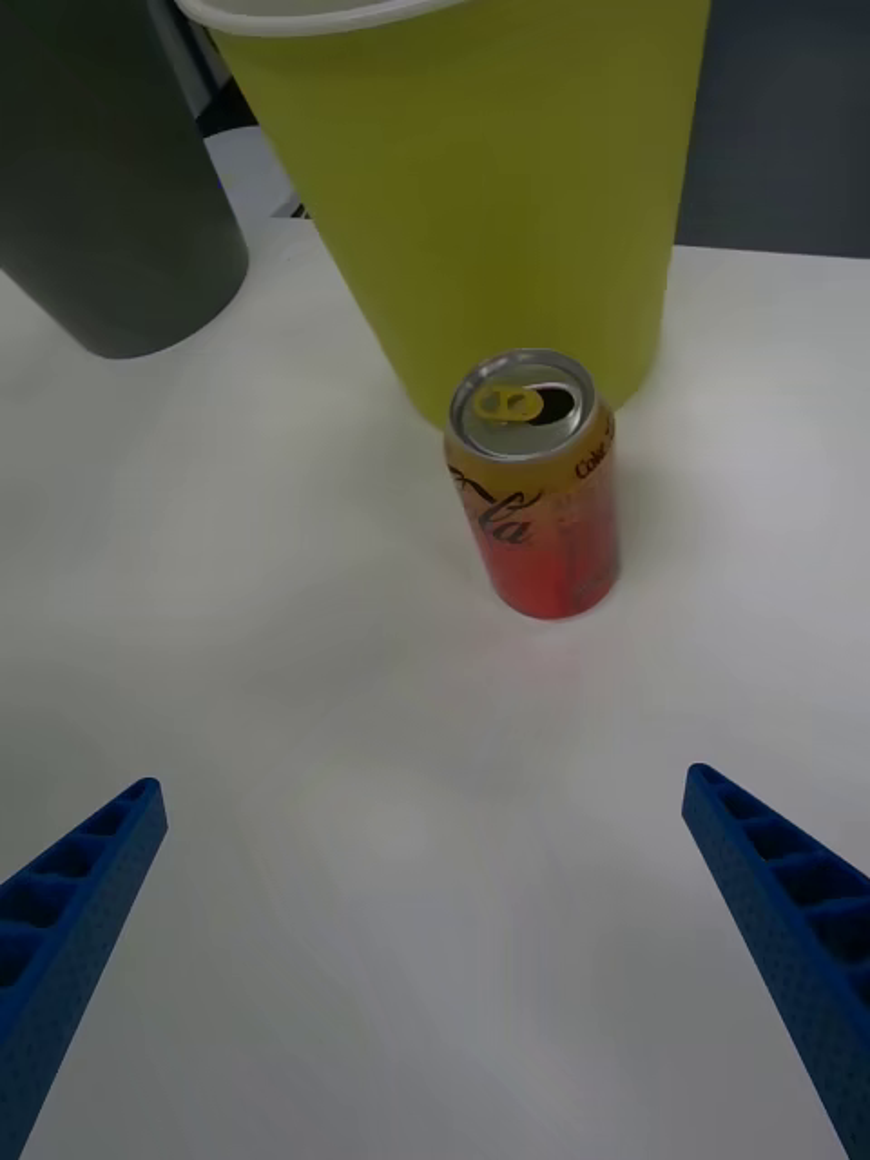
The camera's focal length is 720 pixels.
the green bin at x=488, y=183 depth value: 257 millimetres
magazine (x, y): magazine not found
